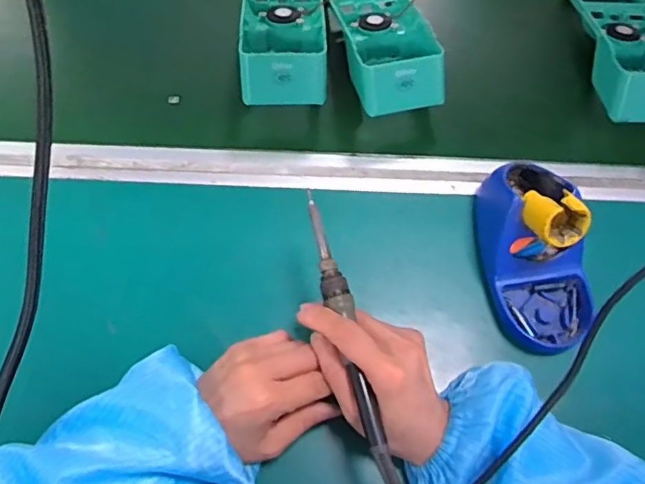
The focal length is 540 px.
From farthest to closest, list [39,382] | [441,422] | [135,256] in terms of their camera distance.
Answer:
[135,256] → [39,382] → [441,422]

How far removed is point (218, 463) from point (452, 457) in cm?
15.2

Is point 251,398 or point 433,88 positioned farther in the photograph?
point 433,88

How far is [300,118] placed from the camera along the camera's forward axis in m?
0.541

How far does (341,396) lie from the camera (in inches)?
14.42

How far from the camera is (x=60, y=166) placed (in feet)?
1.621

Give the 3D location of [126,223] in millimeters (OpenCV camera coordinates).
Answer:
(-178, -17, 495)

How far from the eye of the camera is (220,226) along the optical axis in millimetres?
497

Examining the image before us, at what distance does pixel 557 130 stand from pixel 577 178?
69 mm

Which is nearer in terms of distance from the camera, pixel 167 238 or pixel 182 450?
pixel 182 450

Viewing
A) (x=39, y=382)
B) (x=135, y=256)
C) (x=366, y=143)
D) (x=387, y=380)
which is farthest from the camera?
(x=366, y=143)

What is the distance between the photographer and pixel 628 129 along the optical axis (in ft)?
1.781

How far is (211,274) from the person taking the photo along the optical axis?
0.488 metres

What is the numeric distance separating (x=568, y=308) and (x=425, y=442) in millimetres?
177

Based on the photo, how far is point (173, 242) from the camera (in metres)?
0.495

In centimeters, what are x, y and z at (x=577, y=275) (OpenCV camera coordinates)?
(21.5, 2.8, 46.0)

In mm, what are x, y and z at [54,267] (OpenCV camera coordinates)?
(-231, 22, 471)

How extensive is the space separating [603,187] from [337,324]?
32.2 centimetres

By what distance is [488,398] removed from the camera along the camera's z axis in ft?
1.229

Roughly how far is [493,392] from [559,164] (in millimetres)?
266

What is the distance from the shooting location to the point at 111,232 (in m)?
0.491

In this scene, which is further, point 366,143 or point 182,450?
point 366,143

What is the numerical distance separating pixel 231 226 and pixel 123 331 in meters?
0.131
